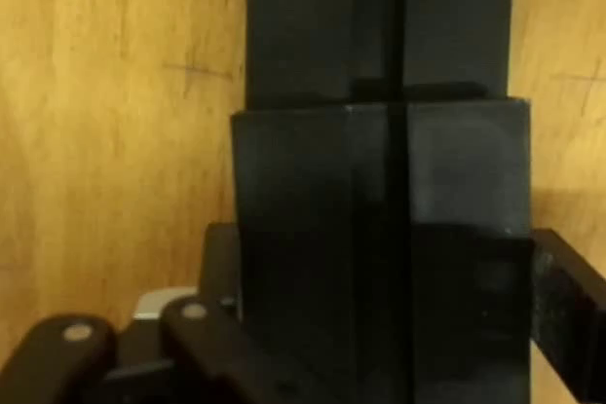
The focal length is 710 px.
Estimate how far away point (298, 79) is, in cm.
15.7
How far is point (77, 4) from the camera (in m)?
0.183
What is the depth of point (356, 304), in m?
0.154
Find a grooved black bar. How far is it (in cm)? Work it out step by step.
Pixel: (466, 133)
Edges: (412, 260), (530, 257)
Apparent size = sqrt((530 - 412)^2 + (260 - 257)^2) = 118 px
Actual size: about 2.5 cm
Depth = focal length * actual size / apparent size = 710 * 2.5 / 118 = 15.0 cm
